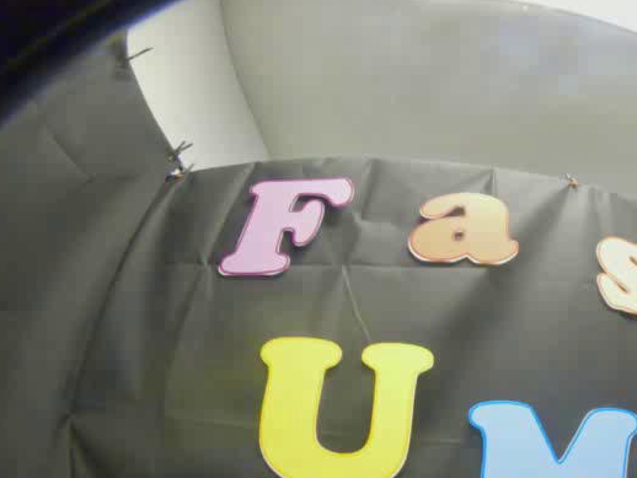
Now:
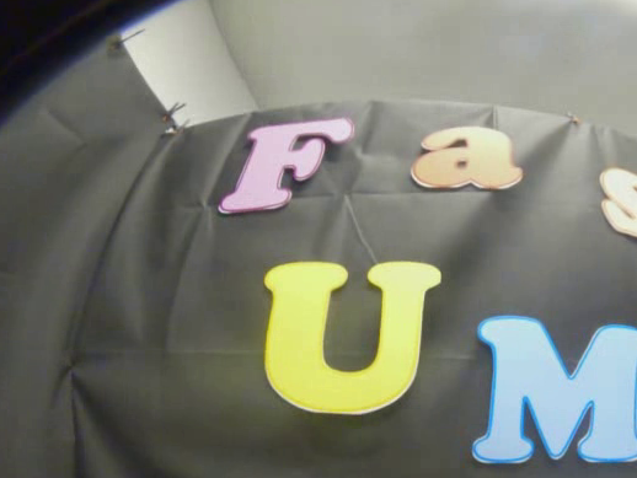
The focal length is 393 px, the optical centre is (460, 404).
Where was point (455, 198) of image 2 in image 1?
[451, 273]
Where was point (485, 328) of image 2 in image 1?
[476, 413]
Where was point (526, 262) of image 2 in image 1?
[520, 341]
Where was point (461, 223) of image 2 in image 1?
[456, 300]
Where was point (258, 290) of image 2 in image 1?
[255, 362]
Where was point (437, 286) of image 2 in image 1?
[429, 370]
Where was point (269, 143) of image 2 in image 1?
[270, 200]
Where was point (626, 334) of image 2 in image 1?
[616, 418]
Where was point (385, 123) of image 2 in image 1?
[384, 185]
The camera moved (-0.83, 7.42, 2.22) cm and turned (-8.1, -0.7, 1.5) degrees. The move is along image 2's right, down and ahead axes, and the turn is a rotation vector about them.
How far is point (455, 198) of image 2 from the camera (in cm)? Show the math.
Match in image 1: (451, 273)
Lens distortion: too large to triangulate
Estimated depth ≈ 81.1 cm
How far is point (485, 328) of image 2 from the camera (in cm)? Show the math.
Match in image 1: (476, 413)
Lens distortion: too large to triangulate
Estimated depth ≈ 77.7 cm
